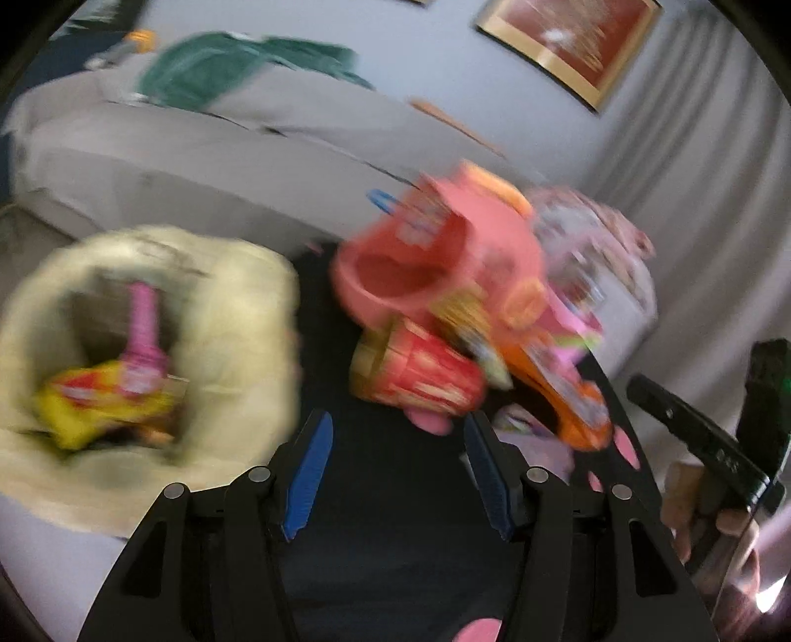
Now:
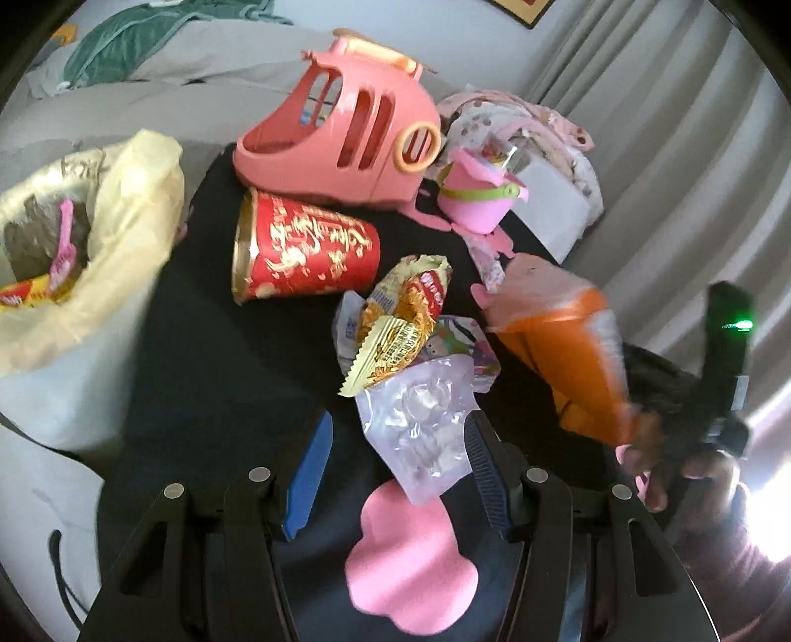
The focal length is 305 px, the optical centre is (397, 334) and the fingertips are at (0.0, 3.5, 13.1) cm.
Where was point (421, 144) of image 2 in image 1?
[528, 300]
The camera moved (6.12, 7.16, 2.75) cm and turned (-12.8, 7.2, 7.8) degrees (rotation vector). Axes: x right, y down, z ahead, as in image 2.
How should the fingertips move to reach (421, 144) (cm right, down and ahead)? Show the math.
In image 1: (528, 300)
Lens distortion: too large to triangulate
Depth ≈ 25.6 cm
Right of the camera ≈ 2.4 cm
Down from the camera ≈ -18.7 cm
Offset = (right, down, depth) − fingertips = (2.4, -18.7, 25.6) − (0.0, 3.5, 13.1) = (2.4, -22.2, 12.5) cm
Between the fingers? no
